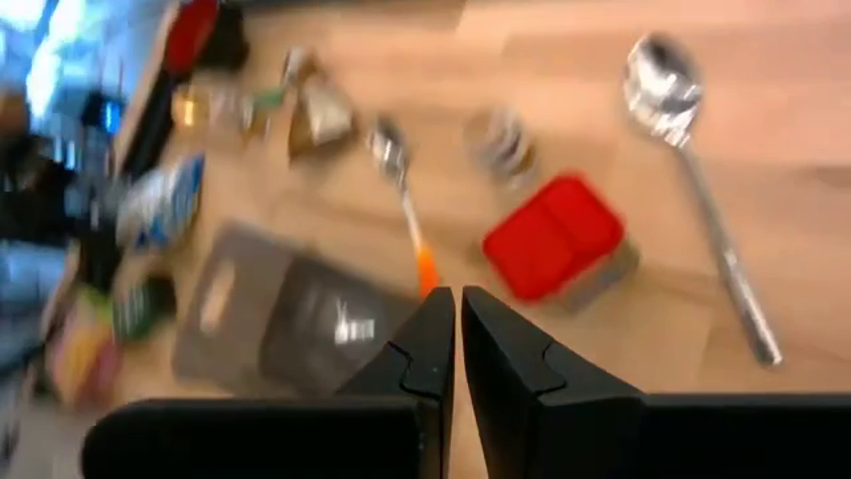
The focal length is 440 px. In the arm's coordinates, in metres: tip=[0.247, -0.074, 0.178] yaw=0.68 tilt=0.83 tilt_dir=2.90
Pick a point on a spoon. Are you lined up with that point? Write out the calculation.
Spoon: at (662, 91)
Where the gripper would land, going straight down: (615, 336)
Error right in the picture ≈ 0.047 m
Error up in the picture ≈ 0.147 m
Picture right, in the arm's axes = (cos(yaw), sin(yaw)) = (cos(0.68), sin(0.68)) = (0.778, 0.629)
Picture up, in the arm's axes = (-sin(yaw), cos(yaw)) = (-0.629, 0.778)
Move = error right × picture right + error up × picture up = 0.047 × (0.778, 0.629) + 0.147 × (-0.629, 0.778) = (-0.056, 0.144) m
Goal = tip + move = (0.247, -0.074) + (-0.056, 0.144) = (0.191, 0.070) m
Distance to move = √((-0.056)² + 0.144²) = 0.155 m
Lined up (within 0.02 m)? 0.155 ≥ 0.02, so no
